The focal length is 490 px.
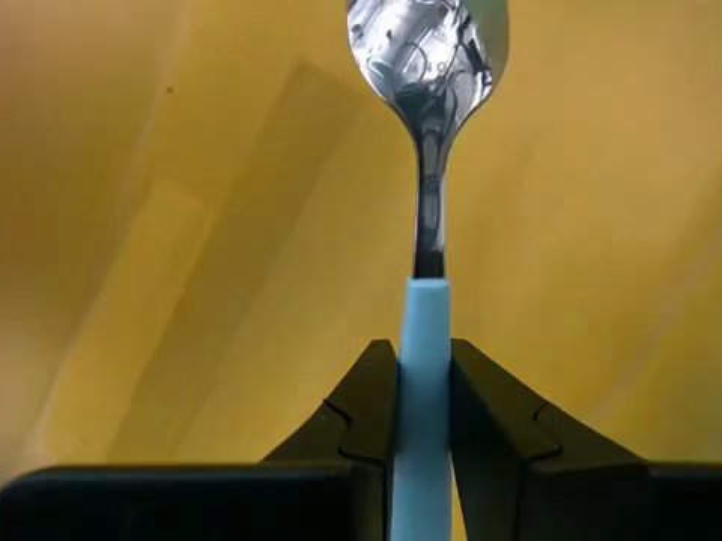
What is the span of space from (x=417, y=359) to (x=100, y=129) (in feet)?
0.420

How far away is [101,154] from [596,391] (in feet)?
0.558

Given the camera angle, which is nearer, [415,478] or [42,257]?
[415,478]

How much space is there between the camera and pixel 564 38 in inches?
5.04

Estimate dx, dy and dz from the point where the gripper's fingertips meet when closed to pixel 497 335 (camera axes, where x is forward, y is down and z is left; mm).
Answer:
(38, 0, -28)

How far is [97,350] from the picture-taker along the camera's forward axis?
6.79 inches

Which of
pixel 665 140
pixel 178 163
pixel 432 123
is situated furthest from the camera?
pixel 178 163

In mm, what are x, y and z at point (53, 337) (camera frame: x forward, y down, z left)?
(174, 24, 108)

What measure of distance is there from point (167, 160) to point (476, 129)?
94 millimetres

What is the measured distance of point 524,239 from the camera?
0.457 ft

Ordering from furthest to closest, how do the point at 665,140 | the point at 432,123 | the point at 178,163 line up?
the point at 178,163 → the point at 665,140 → the point at 432,123

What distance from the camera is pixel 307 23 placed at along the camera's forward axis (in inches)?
5.50

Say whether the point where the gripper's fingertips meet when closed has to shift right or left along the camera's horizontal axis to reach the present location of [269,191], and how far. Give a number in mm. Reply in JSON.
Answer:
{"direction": "left", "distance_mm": 41}

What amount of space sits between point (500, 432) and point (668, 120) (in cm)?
10.8

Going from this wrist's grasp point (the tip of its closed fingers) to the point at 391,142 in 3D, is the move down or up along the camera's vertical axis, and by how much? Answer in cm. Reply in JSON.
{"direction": "up", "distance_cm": 5.7}

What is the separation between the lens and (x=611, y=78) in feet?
0.420

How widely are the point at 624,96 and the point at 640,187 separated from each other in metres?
0.025

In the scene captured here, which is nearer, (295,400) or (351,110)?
(351,110)

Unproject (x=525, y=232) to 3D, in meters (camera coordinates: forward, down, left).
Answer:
(0.139, -0.011, -0.047)

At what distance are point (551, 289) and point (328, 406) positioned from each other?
0.302 ft

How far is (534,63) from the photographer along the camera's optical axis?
0.426 feet

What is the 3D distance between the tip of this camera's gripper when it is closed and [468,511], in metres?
0.034

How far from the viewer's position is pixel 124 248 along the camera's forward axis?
0.162 metres

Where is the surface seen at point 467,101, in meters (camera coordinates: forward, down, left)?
(0.085, -0.030, -0.019)

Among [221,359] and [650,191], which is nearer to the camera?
[650,191]

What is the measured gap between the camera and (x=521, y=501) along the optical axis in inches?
2.39

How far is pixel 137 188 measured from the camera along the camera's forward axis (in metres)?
0.157
